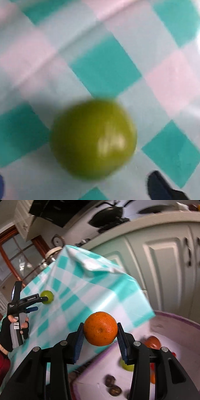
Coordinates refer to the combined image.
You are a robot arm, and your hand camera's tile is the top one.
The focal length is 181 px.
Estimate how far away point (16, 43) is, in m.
0.17
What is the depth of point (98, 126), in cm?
10.8
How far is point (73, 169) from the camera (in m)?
0.12
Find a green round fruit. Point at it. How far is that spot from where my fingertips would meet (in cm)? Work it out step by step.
Where the fingertips would meet: at (76, 172), depth ≈ 13.1 cm
Green round fruit: at (93, 139), depth ≈ 10.7 cm
Forward = object depth - fingertip depth = 10.7 - 13.1 = -2.4 cm
Right of the fingertips ≈ 1.1 cm
Down from the fingertips ≈ -2.7 cm
Total distance = √(forward² + right² + down²) = √((-2.4)² + 1.1² + (-2.7)²) = 3.8 cm
